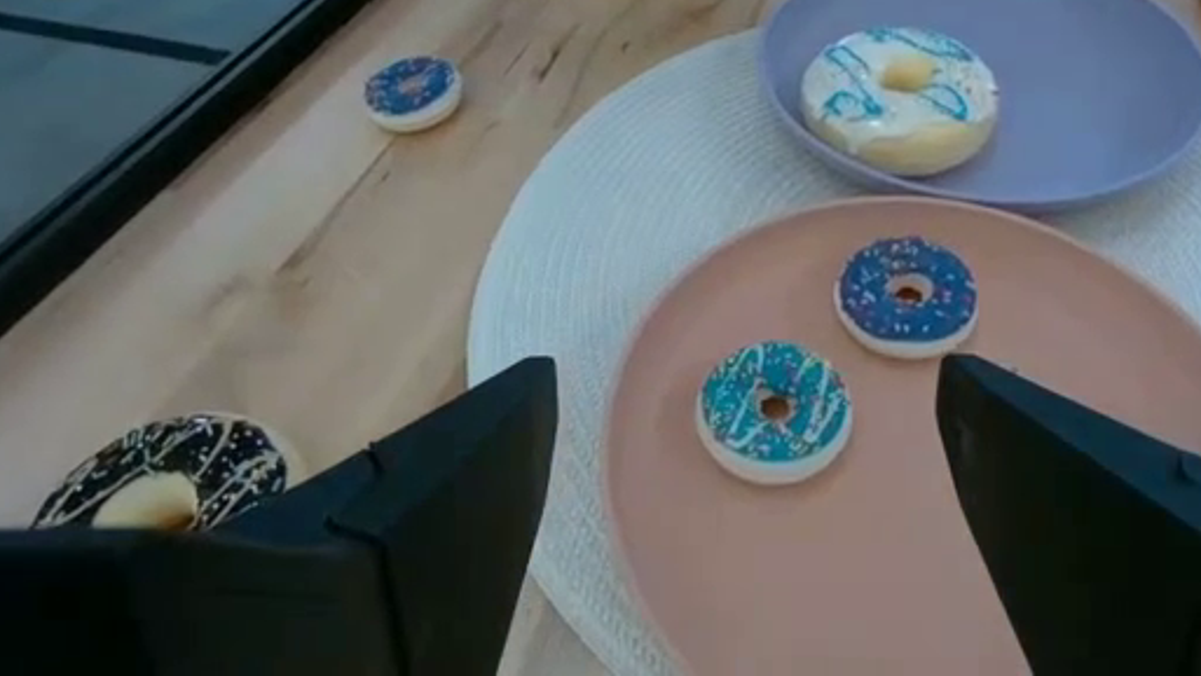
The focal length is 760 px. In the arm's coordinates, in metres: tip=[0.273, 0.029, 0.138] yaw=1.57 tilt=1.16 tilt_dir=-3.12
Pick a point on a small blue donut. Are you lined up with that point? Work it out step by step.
Small blue donut: pixel (776, 408)
Where the gripper would land, going straight down: below the picture
Error right in the picture ≈ 0.013 m
Error up in the picture ≈ 0.078 m
Picture right, in the arm's axes = (cos(yaw), sin(yaw)) = (cos(1.57), sin(1.57)) = (0.001, 1.000)
Picture up, in the arm's axes = (-sin(yaw), cos(yaw)) = (-1.000, 0.001)
Move = error right * picture right + error up * picture up = 0.013 * (0.001, 1.000) + 0.078 * (-1.000, 0.001) = (-0.078, 0.013) m
Goal = tip + move = (0.273, 0.029) + (-0.078, 0.013) = (0.195, 0.042) m
Length of the move = sqrt((-0.078)^2 + 0.013^2) = 0.079 m
Lined up (within 0.02 m)? 0.079 >= 0.02, so no
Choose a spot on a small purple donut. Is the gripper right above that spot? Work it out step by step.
Small purple donut: pixel (902, 293)
Where the gripper would land, going straight down: below the picture
Error right in the picture ≈ 0.062 m
Error up in the picture ≈ 0.121 m
Picture right, in the arm's axes = (cos(yaw), sin(yaw)) = (cos(1.57), sin(1.57)) = (0.001, 1.000)
Picture up, in the arm's axes = (-sin(yaw), cos(yaw)) = (-1.000, 0.001)
Move = error right * picture right + error up * picture up = 0.062 * (0.001, 1.000) + 0.121 * (-1.000, 0.001) = (-0.121, 0.062) m
Goal = tip + move = (0.273, 0.029) + (-0.121, 0.062) = (0.152, 0.091) m
Length of the move = sqrt((-0.121)^2 + 0.062^2) = 0.136 m
Lined up (within 0.02 m)? 0.136 >= 0.02, so no
